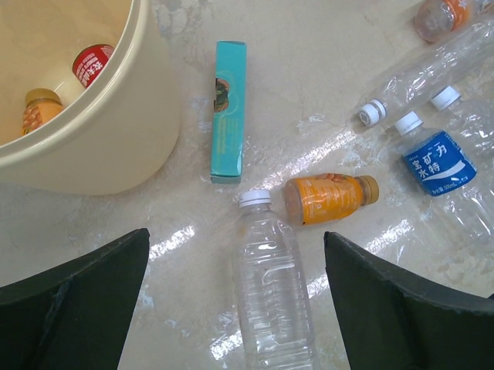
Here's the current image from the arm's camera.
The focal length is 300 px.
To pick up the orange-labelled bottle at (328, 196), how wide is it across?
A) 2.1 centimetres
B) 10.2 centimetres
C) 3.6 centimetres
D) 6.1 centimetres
D) 6.1 centimetres
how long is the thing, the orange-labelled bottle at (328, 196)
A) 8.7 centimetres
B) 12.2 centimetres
B) 12.2 centimetres
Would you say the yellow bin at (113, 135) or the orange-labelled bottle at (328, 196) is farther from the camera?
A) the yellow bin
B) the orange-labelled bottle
B) the orange-labelled bottle
